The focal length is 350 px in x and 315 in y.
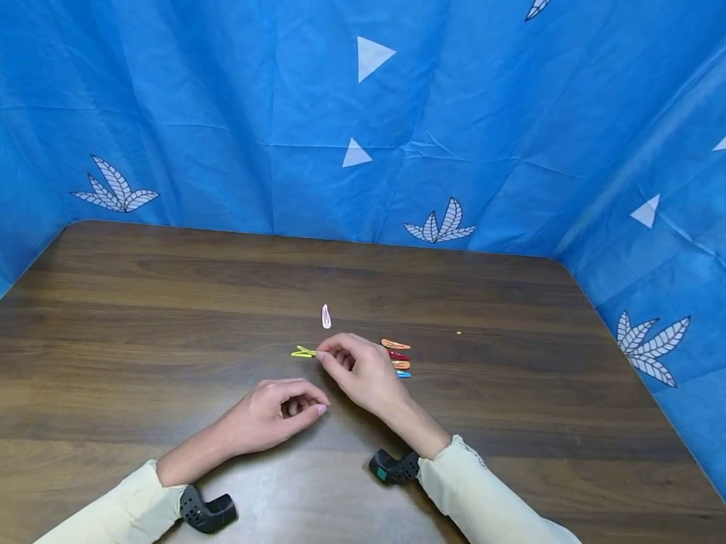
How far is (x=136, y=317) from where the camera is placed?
49.8 centimetres

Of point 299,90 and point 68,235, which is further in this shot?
point 68,235

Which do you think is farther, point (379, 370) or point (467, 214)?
point (467, 214)

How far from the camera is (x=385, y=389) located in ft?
1.367

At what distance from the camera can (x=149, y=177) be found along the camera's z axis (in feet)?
1.860

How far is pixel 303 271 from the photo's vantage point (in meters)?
0.628

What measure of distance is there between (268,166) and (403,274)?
0.323 metres

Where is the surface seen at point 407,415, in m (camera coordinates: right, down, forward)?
(0.050, 0.182, 0.403)

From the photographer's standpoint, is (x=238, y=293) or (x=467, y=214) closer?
(x=238, y=293)

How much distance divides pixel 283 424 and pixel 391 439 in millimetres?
150

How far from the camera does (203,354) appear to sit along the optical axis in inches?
18.79

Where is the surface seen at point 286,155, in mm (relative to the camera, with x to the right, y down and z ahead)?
(-117, -200, 527)

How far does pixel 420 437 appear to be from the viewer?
38.7 centimetres

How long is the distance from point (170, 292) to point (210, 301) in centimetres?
6.8

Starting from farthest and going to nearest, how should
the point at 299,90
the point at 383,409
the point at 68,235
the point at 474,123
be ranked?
the point at 68,235 → the point at 474,123 → the point at 299,90 → the point at 383,409

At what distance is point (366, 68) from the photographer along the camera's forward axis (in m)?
0.457

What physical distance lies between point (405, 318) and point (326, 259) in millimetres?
194

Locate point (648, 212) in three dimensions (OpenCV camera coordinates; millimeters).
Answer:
(461, -107, 613)

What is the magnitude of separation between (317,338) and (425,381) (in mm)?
173

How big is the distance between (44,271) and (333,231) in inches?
19.61

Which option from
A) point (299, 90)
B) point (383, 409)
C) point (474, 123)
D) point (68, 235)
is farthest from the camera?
point (68, 235)

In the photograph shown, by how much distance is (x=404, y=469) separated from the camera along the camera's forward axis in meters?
0.394

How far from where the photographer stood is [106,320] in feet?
1.592
